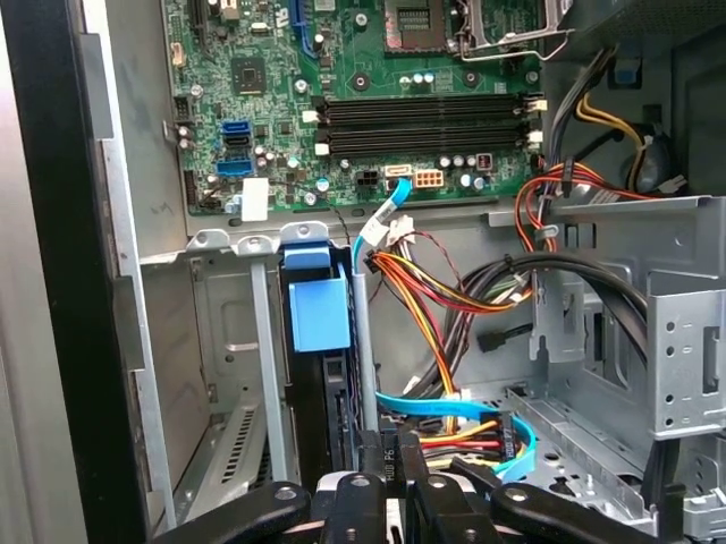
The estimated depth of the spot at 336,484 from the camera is 11.2 cm.
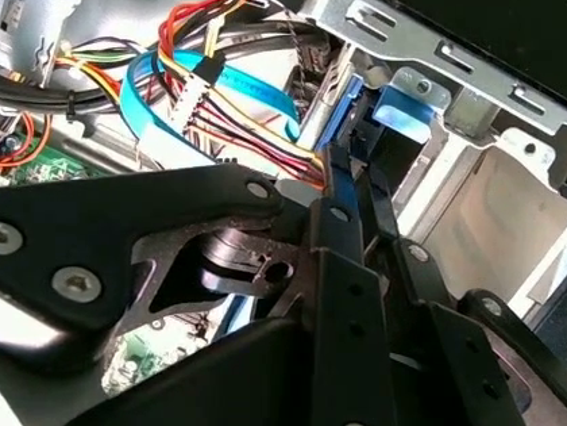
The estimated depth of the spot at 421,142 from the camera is 14.8 cm.
